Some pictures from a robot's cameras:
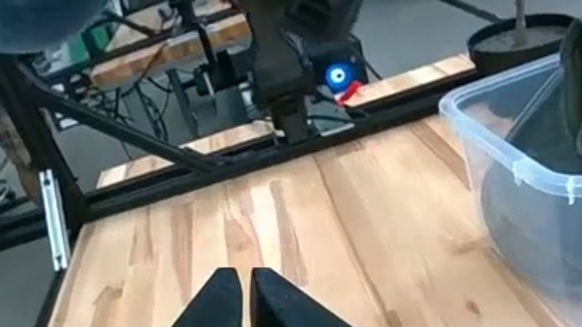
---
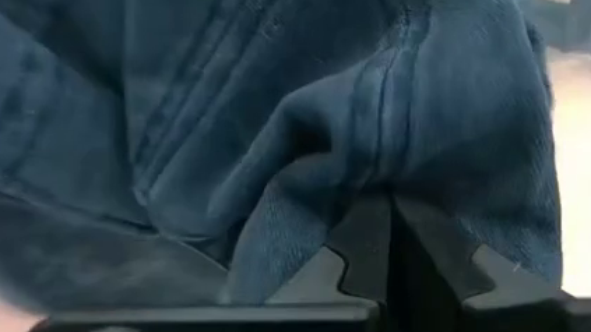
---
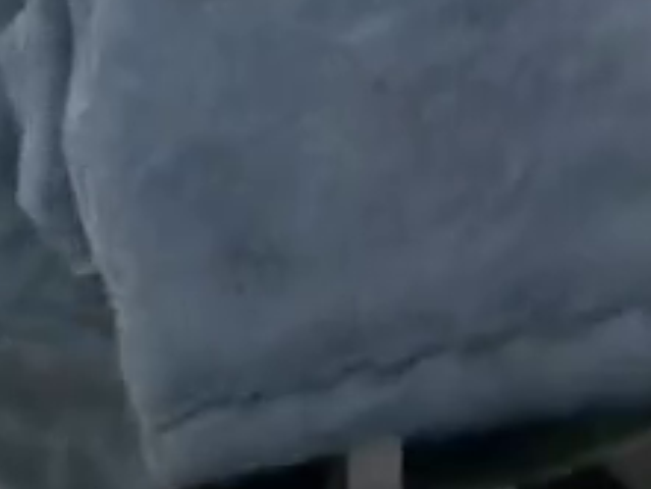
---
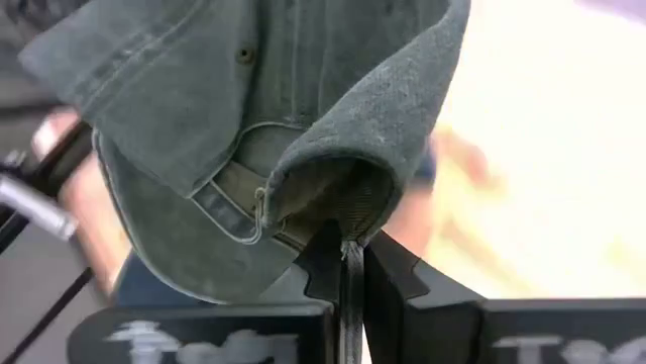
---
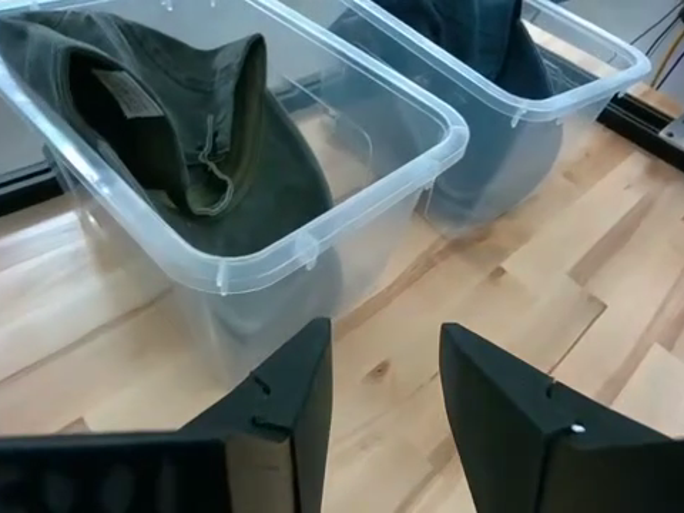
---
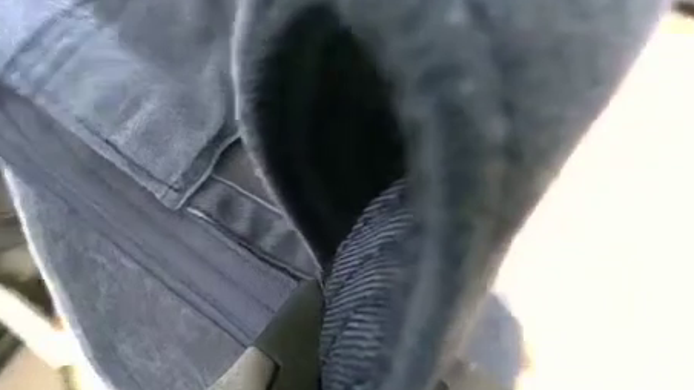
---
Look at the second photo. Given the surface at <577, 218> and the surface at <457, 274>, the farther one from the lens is the surface at <577, 218>.
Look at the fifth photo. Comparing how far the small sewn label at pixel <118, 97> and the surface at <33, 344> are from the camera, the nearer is the small sewn label at pixel <118, 97>.
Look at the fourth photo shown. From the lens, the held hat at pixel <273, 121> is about 16.1 centimeters away.
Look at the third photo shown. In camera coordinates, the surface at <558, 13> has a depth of 7.6 centimeters.
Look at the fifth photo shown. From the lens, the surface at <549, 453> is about 6.0 centimeters away.
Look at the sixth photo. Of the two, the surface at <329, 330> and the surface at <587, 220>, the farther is the surface at <587, 220>.
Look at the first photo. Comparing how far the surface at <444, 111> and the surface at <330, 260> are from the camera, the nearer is the surface at <444, 111>.
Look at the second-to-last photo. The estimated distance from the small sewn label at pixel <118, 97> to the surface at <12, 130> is 197.1 centimeters.
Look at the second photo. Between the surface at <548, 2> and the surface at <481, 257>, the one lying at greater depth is the surface at <548, 2>.
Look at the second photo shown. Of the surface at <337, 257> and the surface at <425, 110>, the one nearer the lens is the surface at <337, 257>.
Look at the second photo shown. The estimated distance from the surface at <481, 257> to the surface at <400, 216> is 2.2 centimeters.
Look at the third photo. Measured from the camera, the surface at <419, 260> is 7.6 centimeters away.
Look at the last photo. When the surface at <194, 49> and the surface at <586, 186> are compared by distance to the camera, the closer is the surface at <194, 49>.
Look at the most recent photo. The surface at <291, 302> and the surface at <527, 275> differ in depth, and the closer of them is the surface at <291, 302>.
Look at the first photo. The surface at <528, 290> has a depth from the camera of 47.3 centimeters.
